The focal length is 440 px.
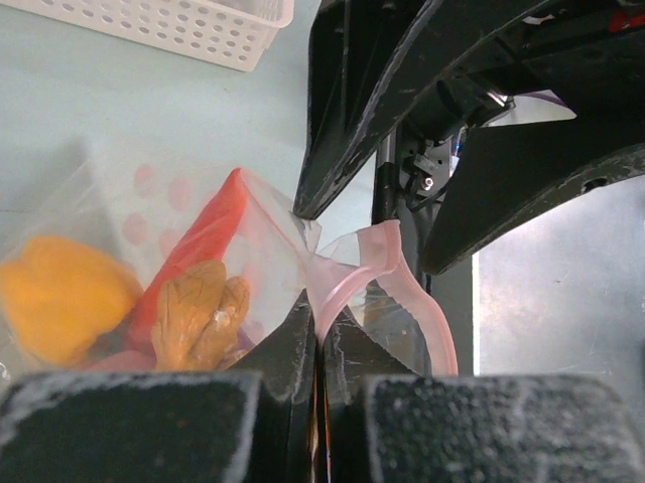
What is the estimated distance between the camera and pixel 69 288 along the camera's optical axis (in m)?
0.301

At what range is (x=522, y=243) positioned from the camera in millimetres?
539

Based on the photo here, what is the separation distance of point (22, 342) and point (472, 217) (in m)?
0.304

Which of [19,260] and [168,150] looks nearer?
[19,260]

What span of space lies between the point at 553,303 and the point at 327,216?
316 mm

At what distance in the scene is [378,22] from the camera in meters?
0.148

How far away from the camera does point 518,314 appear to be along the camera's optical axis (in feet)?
1.661

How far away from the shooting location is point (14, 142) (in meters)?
0.340

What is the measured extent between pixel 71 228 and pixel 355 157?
0.284 metres

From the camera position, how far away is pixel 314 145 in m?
0.170

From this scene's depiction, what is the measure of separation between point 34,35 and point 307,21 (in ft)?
0.888

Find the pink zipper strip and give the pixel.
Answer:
[378,264]

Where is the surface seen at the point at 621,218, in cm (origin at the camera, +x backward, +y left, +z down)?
(-63.7, -44.6, -3.4)

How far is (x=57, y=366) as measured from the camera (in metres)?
0.296

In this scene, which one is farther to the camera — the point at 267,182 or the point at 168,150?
the point at 267,182

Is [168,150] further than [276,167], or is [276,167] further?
[276,167]

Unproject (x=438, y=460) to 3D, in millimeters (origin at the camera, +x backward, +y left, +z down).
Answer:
(-30, -8, 15)

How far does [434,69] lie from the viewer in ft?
0.415
